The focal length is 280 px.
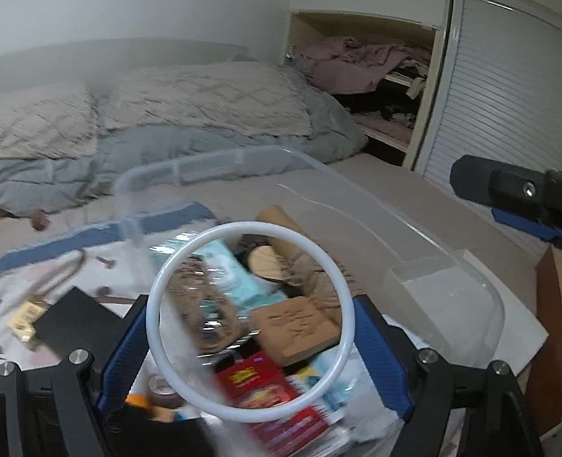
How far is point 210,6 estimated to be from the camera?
0.925 meters

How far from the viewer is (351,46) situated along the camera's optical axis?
3.688 feet

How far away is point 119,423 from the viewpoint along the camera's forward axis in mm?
181

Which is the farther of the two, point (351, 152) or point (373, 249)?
point (351, 152)

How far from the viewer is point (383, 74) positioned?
98.1 cm

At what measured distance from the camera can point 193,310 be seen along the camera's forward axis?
246mm

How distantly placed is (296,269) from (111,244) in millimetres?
323

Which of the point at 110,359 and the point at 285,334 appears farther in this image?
the point at 285,334

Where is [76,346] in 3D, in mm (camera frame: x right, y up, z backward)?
(-235, -142, -245)

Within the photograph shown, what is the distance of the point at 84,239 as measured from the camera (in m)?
0.439

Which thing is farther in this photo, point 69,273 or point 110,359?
point 69,273

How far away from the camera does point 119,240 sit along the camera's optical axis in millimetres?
452

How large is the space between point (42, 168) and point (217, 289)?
0.578 m

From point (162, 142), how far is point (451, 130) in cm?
98.1

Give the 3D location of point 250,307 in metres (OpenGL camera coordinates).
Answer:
(-0.031, -0.081, -0.282)

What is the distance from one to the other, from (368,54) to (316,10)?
13.48 inches

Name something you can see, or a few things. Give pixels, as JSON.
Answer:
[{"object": "clear bin", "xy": [455, 258]}, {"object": "thin white hoop", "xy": [251, 321]}]

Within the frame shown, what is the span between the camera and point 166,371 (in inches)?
3.46
